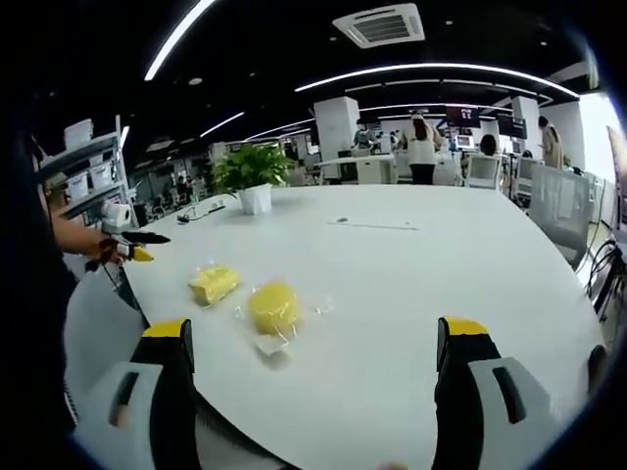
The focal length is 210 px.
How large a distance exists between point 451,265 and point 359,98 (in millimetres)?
6236

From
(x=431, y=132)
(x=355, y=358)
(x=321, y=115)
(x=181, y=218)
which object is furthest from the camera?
(x=321, y=115)

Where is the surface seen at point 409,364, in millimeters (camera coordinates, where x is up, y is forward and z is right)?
(-157, 188, 111)

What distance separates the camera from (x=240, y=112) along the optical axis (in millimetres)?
4453

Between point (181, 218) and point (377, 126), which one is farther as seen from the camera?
point (377, 126)

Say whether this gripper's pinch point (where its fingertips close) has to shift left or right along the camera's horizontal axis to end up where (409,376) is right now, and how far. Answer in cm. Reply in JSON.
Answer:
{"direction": "right", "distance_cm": 9.7}

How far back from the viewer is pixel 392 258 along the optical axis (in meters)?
0.41

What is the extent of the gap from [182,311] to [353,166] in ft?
13.37

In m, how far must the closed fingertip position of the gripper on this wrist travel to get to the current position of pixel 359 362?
0.14

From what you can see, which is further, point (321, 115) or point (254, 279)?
point (321, 115)

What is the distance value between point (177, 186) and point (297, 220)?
5976 millimetres

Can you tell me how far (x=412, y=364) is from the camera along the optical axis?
0.19 meters

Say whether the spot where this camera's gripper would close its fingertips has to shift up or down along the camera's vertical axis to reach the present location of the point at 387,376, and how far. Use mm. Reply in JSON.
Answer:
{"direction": "down", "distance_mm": 110}

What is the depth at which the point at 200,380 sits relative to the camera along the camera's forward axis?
193 mm

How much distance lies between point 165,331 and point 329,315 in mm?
253

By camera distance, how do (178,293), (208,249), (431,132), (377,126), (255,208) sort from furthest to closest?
(377,126) > (431,132) > (255,208) > (208,249) > (178,293)

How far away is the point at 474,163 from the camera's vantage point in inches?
64.38

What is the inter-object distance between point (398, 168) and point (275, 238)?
2852 mm

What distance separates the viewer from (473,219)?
1.638 feet

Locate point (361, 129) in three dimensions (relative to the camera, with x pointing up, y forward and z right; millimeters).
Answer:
(2210, 4009, 1024)

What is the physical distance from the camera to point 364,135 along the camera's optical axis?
3.91 metres

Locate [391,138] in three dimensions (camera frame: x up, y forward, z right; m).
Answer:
(2.373, 4.625, 1.952)

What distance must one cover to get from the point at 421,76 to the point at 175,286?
535.1cm

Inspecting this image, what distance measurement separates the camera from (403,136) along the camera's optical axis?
238.6cm

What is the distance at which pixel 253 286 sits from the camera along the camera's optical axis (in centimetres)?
40.0

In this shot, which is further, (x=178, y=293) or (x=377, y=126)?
(x=377, y=126)

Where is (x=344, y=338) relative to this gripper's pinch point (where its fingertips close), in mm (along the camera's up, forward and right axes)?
(-89, 123, 29)
